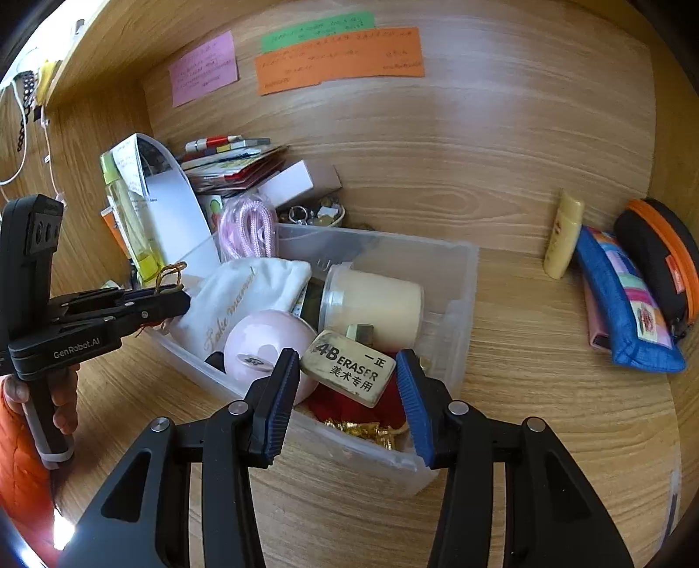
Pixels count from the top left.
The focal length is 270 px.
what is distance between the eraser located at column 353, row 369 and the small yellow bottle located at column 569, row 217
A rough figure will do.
approx. 27 cm
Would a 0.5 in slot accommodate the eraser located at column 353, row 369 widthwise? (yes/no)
no
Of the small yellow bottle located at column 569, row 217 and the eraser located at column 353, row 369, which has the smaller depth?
the eraser
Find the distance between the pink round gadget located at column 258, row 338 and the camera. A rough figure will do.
approx. 14 cm
